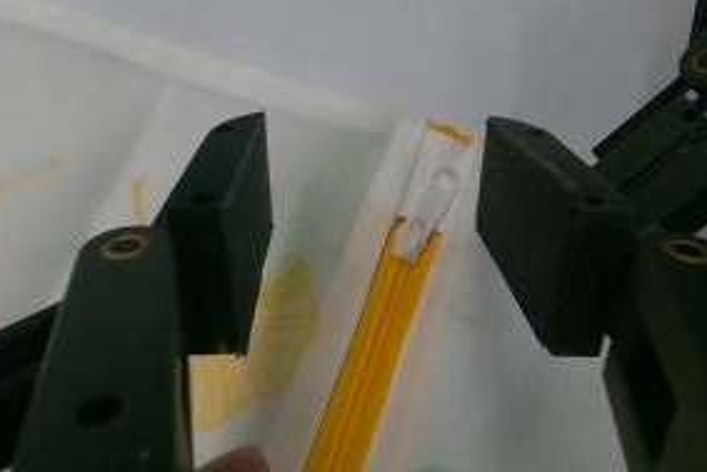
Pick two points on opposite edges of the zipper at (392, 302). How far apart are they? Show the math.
Physical size: about 1.2 cm
Edges: (369, 294), (416, 311)
Size in the image = sqrt((416 - 369)^2 + (311 - 294)^2) = 50 px
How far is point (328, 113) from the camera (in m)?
0.149
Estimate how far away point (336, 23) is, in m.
0.161
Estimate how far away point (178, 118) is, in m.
0.146
